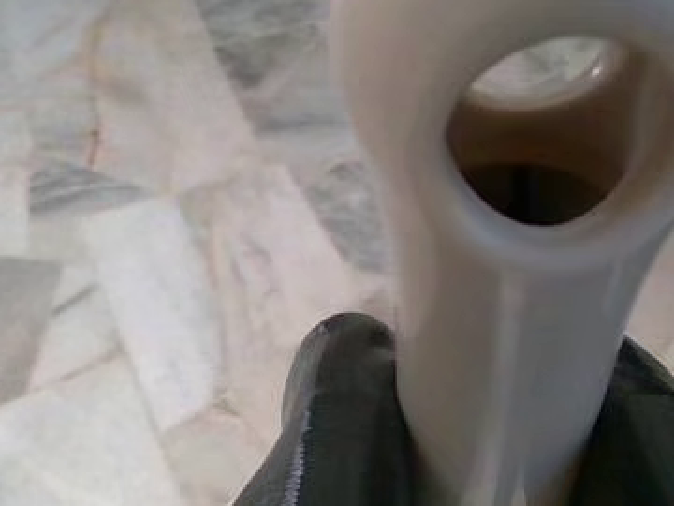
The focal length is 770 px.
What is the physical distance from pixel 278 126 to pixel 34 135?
1.144 feet

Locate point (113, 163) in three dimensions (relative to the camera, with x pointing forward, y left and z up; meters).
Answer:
(1.144, 0.313, 0.122)

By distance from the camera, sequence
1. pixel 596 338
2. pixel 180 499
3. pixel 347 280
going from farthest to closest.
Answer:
pixel 347 280, pixel 180 499, pixel 596 338

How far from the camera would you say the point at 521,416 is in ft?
0.22

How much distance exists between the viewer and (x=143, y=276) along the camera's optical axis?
3.369 ft

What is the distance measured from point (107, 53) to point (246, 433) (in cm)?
70.5

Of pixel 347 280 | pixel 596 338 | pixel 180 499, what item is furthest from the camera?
pixel 347 280

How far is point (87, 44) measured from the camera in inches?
51.31

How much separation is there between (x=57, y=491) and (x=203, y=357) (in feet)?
0.72

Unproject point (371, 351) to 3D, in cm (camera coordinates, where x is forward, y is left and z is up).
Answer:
(8.2, -0.4, -1.1)

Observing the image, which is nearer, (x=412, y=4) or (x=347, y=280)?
(x=412, y=4)

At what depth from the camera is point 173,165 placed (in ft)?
3.75

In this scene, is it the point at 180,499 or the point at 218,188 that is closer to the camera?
the point at 180,499

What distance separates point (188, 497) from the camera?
0.85m

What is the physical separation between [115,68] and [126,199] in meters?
0.27

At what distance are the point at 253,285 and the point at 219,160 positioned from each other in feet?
0.76

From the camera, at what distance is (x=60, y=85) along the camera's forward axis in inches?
48.92

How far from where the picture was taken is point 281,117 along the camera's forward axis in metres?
1.21

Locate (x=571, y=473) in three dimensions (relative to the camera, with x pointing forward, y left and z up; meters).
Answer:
(0.076, -0.025, -0.023)

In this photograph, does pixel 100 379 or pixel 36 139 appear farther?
pixel 36 139

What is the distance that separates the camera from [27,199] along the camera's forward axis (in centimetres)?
110.5

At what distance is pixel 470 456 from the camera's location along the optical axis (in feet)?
0.23

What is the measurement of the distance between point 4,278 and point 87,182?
17.9 centimetres
